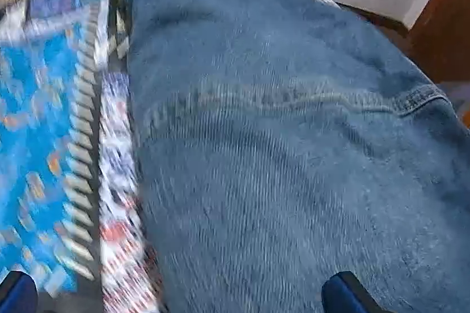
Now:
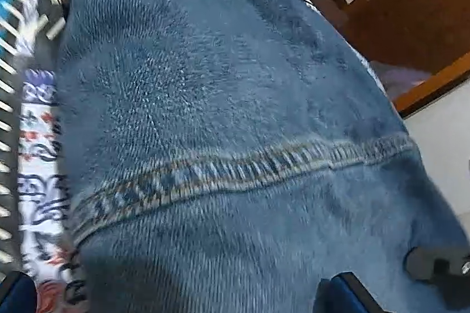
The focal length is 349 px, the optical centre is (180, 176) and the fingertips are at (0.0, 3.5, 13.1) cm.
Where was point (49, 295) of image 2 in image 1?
[117, 229]
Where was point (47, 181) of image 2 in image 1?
[121, 149]
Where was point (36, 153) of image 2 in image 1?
[112, 129]
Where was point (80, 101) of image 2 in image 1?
[140, 72]
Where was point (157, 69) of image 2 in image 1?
[194, 42]
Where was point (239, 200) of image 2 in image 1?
[254, 115]
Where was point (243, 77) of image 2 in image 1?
[265, 43]
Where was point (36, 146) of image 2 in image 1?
[112, 125]
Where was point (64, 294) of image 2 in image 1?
[130, 228]
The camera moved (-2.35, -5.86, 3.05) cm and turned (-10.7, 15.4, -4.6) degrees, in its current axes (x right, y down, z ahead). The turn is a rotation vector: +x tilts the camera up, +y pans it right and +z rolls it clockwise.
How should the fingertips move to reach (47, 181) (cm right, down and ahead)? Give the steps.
In image 1: (121, 149)
Lens distortion: small
With the camera's turn undone = (121, 149) rotated by (10.7, -15.4, 4.6) degrees = (19, 66)
Disparity in y = 66 - 181 = -115 px
Pixels from centre = 66 - 176 = -110 px
Depth = (focal length · move down - pixels from centre · move ahead) / disparity = (349 · (-5.86) - (-110) · 3.05) / (-115) = (-2045.14 - (-335.5)) / (-115) = -1709.64 / (-115) = 14.9 cm
Right of the camera ≈ -6.0 cm
Down from the camera ≈ 0.2 cm
From the fingertips = (right, down, depth) - fingertips = (-6.0, 0.2, 14.9) - (0.0, 3.5, 13.1) = (-6.0, -3.3, 1.8) cm
Between the fingers? no
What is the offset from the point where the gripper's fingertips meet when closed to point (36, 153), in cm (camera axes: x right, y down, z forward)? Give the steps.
In image 1: (112, 129)
Lens distortion: small
With the camera's turn undone = (112, 129) rotated by (10.7, -15.4, 4.6) degrees = (8, 41)
Disparity in y = 41 - 153 = -112 px
Pixels from centre = 41 - 176 = -135 px
Depth = (focal length · move down - pixels from centre · move ahead) / disparity = (349 · (-5.86) - (-135) · 3.05) / (-112) = (-2045.14 - (-411.75)) / (-112) = -1633.39 / (-112) = 14.6 cm
Right of the camera ≈ -6.5 cm
Down from the camera ≈ -1.0 cm
From the fingertips = (right, down, depth) - fingertips = (-6.5, -1.0, 14.6) - (0.0, 3.5, 13.1) = (-6.5, -4.5, 1.5) cm
Between the fingers? no
